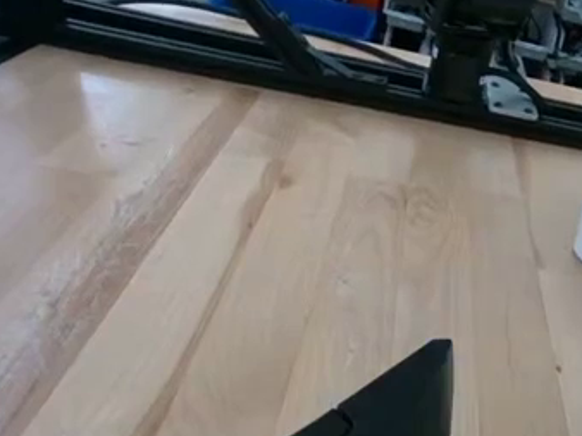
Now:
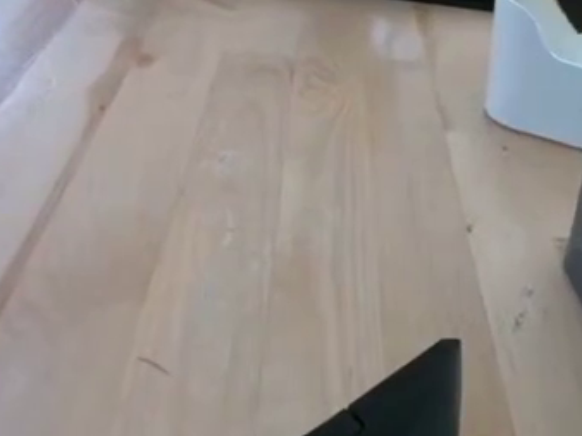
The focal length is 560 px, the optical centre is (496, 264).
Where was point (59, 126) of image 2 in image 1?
[216, 240]
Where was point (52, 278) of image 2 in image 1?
[206, 384]
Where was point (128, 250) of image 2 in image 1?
[267, 363]
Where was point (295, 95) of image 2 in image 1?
[408, 223]
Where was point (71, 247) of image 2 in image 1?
[222, 356]
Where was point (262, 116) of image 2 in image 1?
[380, 242]
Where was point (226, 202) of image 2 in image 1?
[348, 323]
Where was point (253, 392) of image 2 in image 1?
out of view
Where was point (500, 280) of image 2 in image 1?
out of view
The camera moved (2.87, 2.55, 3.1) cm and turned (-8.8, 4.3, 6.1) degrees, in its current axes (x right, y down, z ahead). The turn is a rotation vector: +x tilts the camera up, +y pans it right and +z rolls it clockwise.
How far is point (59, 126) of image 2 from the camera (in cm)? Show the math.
In image 1: (216, 240)
Lens distortion: too large to triangulate
Depth by eye ~ 28.3 cm
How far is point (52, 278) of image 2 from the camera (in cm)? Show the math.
In image 1: (206, 384)
Lens distortion: too large to triangulate
Depth by eye ~ 21.9 cm
